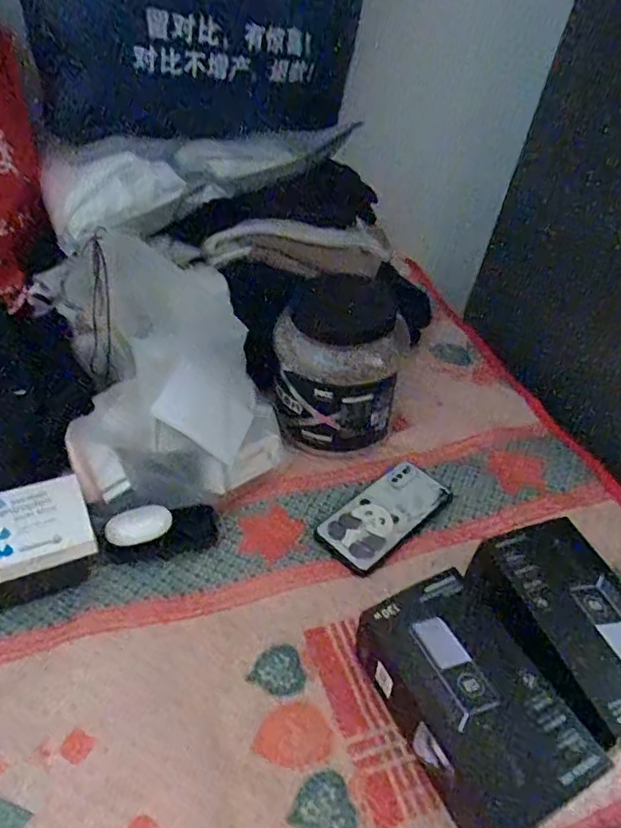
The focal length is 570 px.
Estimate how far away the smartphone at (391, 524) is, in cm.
63.7
